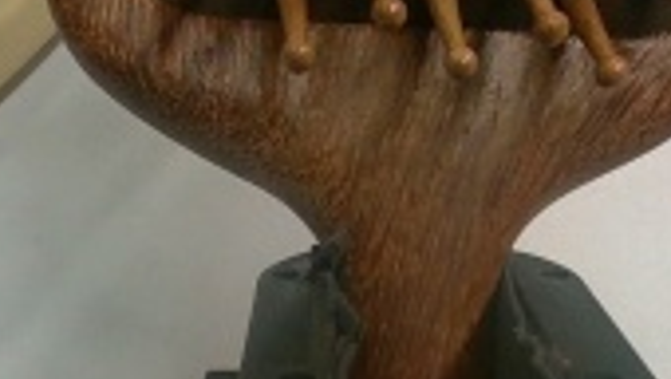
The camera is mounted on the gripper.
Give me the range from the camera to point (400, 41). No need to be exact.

Approximately 91 mm.

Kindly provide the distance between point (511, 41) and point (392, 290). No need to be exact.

About 29 mm, straight-line.

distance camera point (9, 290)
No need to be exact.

I'd say 193 mm.

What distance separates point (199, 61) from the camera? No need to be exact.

It's about 89 mm away.

